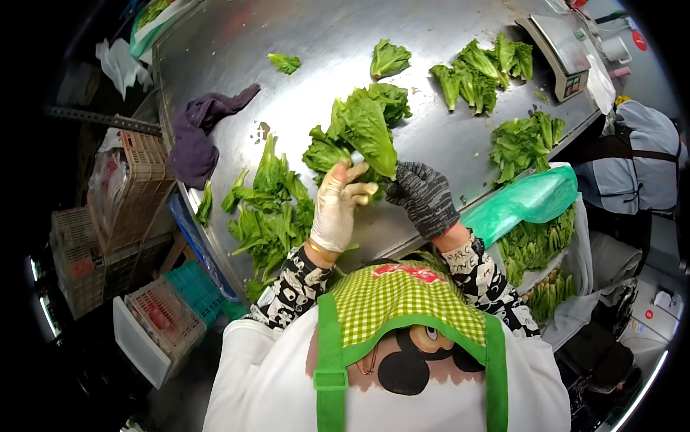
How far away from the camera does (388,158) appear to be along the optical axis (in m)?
0.304

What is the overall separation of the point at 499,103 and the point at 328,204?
51.0cm

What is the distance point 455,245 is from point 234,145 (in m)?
0.494

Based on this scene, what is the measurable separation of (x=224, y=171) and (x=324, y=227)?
0.326 m

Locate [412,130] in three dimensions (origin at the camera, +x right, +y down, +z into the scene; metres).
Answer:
(0.118, -0.191, 0.439)

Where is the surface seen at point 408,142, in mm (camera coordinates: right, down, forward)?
(109, -162, 443)

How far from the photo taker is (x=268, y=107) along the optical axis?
423mm

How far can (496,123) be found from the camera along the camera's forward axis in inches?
17.09

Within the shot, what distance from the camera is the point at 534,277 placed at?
1.522 feet

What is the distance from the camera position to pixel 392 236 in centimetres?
47.4

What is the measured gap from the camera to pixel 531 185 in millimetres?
373

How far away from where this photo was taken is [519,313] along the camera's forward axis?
0.822 ft

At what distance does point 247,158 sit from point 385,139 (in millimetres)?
326

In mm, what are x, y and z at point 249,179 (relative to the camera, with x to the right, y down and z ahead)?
(-243, -89, 447)

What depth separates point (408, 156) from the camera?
1.471 ft

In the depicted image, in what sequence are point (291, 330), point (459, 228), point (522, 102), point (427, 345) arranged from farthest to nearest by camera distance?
point (522, 102) > point (459, 228) > point (291, 330) > point (427, 345)

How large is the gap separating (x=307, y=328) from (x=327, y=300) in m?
0.051

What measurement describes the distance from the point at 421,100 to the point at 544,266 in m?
0.546

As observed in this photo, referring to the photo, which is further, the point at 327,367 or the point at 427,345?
the point at 427,345

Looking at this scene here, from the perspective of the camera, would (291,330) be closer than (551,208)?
Yes

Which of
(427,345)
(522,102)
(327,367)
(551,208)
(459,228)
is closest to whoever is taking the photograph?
(327,367)

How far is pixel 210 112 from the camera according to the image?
381mm

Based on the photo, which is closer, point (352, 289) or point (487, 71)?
point (352, 289)
